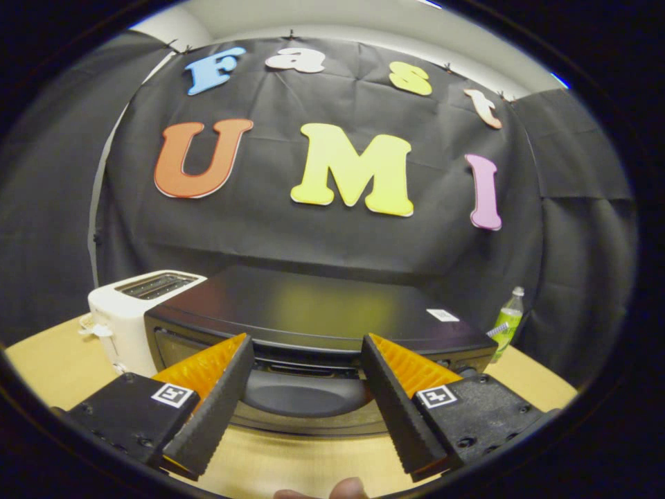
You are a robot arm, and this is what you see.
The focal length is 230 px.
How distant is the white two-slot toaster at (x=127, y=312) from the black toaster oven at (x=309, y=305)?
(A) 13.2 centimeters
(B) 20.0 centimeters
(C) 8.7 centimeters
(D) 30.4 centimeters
B
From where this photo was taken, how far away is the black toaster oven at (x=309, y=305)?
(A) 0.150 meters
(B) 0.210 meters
B
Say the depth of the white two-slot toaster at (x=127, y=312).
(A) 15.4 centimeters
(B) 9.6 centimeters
A
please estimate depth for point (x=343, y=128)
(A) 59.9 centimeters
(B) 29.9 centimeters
A
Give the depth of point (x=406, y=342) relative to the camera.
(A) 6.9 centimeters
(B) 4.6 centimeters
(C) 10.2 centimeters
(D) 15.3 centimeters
D
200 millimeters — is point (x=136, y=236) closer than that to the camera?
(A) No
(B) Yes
A
